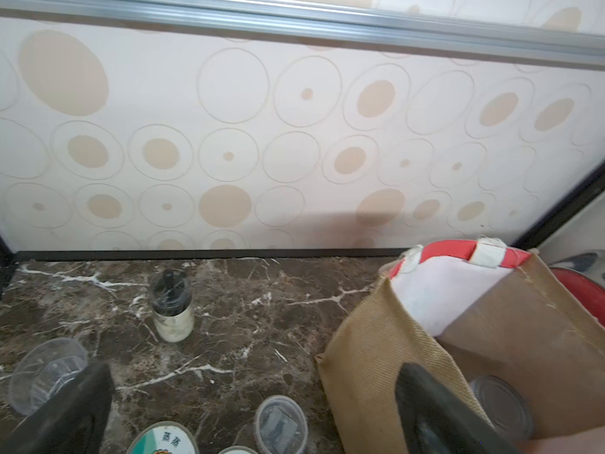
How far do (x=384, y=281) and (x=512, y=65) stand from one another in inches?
15.44

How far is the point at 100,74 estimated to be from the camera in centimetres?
34.2

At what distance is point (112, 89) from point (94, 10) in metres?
0.10

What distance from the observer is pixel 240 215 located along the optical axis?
1.927 feet

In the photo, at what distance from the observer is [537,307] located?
0.44 m

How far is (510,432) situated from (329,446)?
0.24 meters

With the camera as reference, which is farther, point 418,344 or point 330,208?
point 330,208

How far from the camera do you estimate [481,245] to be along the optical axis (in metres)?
0.43

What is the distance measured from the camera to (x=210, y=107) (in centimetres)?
41.6

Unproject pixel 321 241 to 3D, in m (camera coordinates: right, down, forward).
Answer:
(0.038, 0.029, 0.702)

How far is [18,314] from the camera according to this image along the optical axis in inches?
16.51

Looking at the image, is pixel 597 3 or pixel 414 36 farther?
pixel 597 3

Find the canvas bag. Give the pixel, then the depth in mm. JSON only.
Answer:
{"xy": [360, 381], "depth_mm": 394}

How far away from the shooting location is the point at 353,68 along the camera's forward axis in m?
0.43

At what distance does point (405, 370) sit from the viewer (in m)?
0.10

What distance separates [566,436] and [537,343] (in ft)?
0.33

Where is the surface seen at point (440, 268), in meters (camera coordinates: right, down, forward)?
(0.188, 0.053, 0.453)

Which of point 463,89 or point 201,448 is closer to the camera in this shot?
point 201,448
